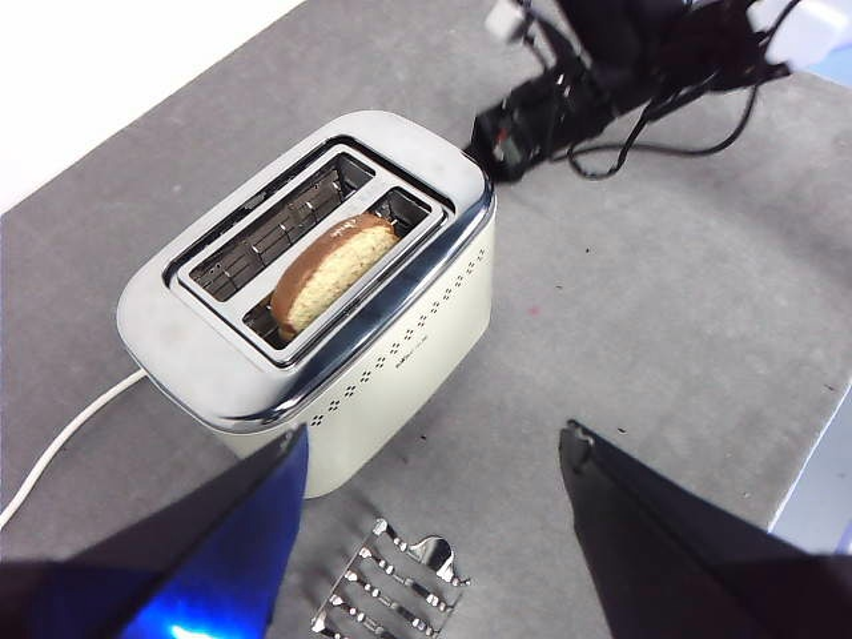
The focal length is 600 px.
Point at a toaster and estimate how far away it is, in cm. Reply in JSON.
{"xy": [368, 362], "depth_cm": 37.8}
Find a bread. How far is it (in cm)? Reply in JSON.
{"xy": [356, 242], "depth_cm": 38.5}
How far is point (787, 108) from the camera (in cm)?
69.2
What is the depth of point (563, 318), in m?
0.570
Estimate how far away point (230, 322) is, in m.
0.373
